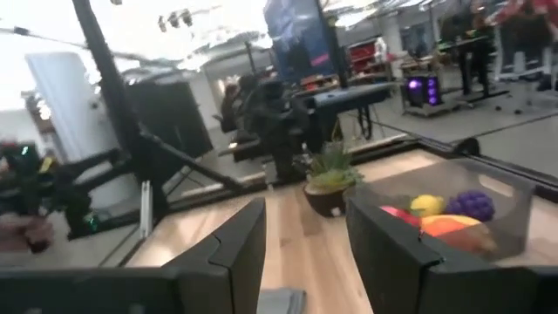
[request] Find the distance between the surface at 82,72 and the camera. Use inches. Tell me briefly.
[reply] The z-distance from the camera to the surface at 82,72 is 153.9 inches.
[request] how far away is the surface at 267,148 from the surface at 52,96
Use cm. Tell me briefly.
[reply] Measured in 3D, the distance from the surface at 52,96 to the surface at 267,148 is 413.3 centimeters.
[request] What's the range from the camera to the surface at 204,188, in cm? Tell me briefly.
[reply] The distance between the lens and the surface at 204,188 is 85.3 centimeters.
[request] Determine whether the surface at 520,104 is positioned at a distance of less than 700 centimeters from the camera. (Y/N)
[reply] Y
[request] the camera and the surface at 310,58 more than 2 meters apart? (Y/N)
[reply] N
